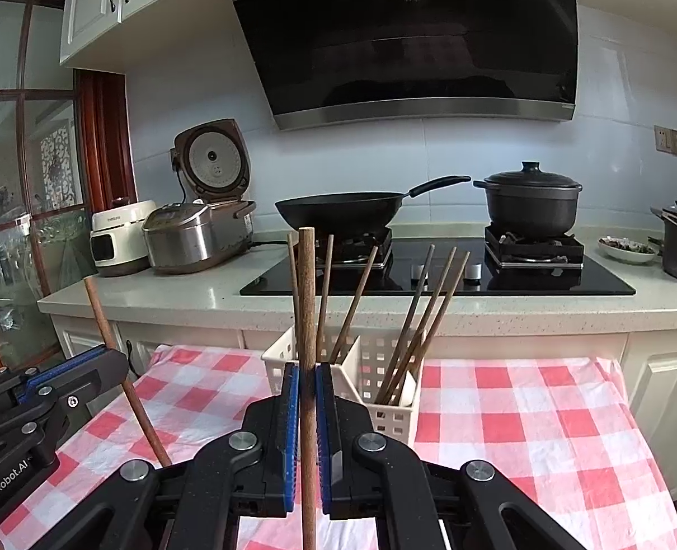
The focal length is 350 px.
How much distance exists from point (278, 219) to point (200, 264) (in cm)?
37.4

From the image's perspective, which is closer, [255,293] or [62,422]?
[62,422]

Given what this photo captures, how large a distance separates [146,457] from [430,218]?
973 millimetres

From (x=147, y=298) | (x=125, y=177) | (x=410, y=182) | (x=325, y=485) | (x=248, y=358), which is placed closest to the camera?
(x=325, y=485)

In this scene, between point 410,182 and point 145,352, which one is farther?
point 410,182

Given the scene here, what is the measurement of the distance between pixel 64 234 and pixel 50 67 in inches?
30.16

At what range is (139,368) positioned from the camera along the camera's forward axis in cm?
74.9

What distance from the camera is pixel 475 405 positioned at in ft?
1.390

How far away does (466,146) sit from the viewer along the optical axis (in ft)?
3.133

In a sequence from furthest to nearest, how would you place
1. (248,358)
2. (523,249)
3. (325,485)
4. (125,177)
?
(125,177) > (523,249) > (248,358) > (325,485)

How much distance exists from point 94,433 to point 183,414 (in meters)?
0.153

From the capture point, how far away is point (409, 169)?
1019mm

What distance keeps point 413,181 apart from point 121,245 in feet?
3.045

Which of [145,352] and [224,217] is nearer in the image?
[145,352]

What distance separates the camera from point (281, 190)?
3.714 ft

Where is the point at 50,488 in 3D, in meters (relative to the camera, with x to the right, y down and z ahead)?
(-0.370, 0.279, 0.264)

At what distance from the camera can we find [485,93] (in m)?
0.791

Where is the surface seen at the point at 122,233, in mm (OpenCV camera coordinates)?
(-665, -138, 916)

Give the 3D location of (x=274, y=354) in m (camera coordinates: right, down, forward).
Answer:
(-0.063, 0.079, 0.335)

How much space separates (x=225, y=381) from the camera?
0.537 m

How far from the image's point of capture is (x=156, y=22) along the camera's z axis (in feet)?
2.538

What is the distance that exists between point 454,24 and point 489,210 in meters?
0.483

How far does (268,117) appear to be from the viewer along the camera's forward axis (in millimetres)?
1058
